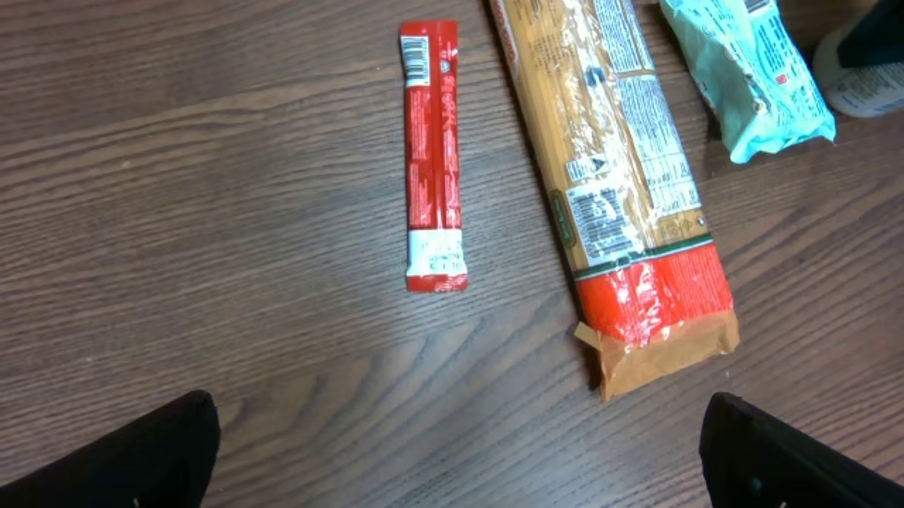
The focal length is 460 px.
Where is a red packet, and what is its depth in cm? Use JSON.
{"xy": [438, 270], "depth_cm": 25.0}
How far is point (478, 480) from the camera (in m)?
0.25
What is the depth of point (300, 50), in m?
0.26
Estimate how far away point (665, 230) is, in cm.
24.6
